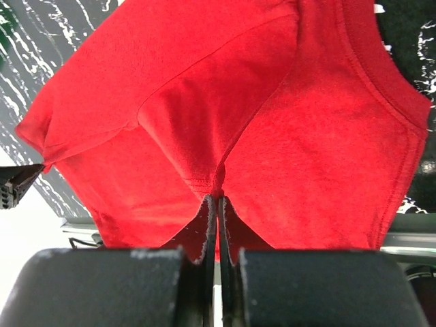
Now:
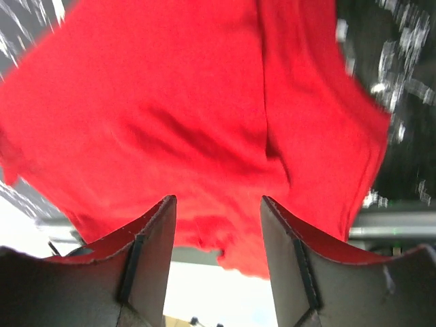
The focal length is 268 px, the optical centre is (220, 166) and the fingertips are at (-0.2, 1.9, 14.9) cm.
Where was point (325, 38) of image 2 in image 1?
[362, 14]
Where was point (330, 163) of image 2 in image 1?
[361, 159]
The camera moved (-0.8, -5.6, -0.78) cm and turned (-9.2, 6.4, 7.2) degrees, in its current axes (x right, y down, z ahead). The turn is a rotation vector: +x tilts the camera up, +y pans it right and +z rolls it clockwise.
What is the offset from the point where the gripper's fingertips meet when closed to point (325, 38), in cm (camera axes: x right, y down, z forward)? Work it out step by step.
In image 1: (362, 14)
Lens distortion: small
With the camera's turn undone = (362, 14) rotated by (9.2, -6.4, -7.2) degrees = (316, -56)
Shift in y = -56 − 38 = -94 px
Pixels from centre = -56 − 166 = -222 px
Depth = (focal length × move down − pixels from centre × move ahead) / shift = (268 × (-5.6) − (-222) × (-0.78)) / (-94) = (-1500.8 − 173.16) / (-94) = -1673.96 / (-94) = 17.8 cm
Right of the camera = (x − centre x) × depth / focal length = (325 − 220) × 17.8 / 268 = 7.0 cm
Down from the camera = (y − centre y) × depth / focal length = (38 − 166) × 17.8 / 268 = -8.5 cm
From the fingertips = (right, down, depth) − fingertips = (7.0, -8.5, 17.8) − (-0.2, 1.9, 14.9) = (7.2, -10.4, 2.9) cm
If I closed now, would that point be between the fingertips? no
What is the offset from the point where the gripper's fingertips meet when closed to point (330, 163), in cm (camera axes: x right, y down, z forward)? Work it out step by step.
In image 1: (361, 159)
Lens distortion: small
With the camera's turn undone = (361, 159) rotated by (9.2, -6.4, -7.2) degrees = (323, 101)
Shift in y = 101 − 163 = -62 px
Pixels from centre = 101 − 166 = -65 px
Depth = (focal length × move down − pixels from centre × move ahead) / shift = (268 × (-5.6) − (-65) × (-0.78)) / (-62) = (-1500.8 − 50.7) / (-62) = -1551.5 / (-62) = 25.0 cm
Right of the camera = (x − centre x) × depth / focal length = (330 − 220) × 25.0 / 268 = 10.3 cm
Down from the camera = (y − centre y) × depth / focal length = (163 − 166) × 25.0 / 268 = -0.3 cm
From the fingertips = (right, down, depth) − fingertips = (10.3, -0.3, 25.0) − (-0.2, 1.9, 14.9) = (10.5, -2.2, 10.1) cm
If I closed now, would that point be between the fingertips? no
